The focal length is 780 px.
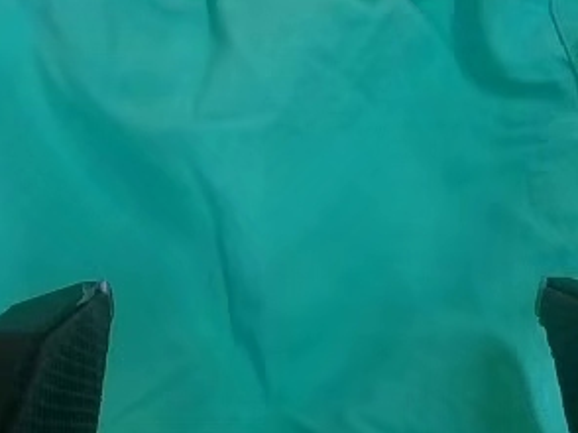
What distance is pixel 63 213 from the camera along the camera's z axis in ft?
0.43

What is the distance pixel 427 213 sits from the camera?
0.13 m

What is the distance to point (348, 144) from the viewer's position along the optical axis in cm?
13.9

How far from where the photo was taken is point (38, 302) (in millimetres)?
92

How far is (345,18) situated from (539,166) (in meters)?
0.05

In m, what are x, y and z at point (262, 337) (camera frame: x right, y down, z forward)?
(-0.004, 0.019, 0.121)

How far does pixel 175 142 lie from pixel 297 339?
0.04 m

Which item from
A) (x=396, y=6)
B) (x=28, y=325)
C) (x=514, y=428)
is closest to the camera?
(x=28, y=325)

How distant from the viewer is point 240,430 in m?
0.11

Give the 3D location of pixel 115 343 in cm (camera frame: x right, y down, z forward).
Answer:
(-2.7, 2.0, 11.9)

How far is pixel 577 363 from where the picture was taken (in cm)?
9.3

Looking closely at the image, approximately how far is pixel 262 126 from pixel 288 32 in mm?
22

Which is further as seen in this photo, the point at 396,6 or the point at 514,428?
the point at 396,6

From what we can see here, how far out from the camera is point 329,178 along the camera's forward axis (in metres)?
0.14

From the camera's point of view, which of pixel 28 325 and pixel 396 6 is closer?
pixel 28 325

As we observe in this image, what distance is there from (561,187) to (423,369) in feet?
0.14

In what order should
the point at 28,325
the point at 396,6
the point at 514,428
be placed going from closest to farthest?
the point at 28,325 → the point at 514,428 → the point at 396,6

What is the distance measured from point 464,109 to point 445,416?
59mm

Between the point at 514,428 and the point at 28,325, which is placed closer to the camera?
the point at 28,325

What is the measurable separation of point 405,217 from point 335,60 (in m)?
0.04

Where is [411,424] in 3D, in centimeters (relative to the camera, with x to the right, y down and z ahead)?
(1.8, 3.0, 11.1)

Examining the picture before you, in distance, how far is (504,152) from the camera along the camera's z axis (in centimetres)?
13.8

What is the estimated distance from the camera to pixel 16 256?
0.422ft
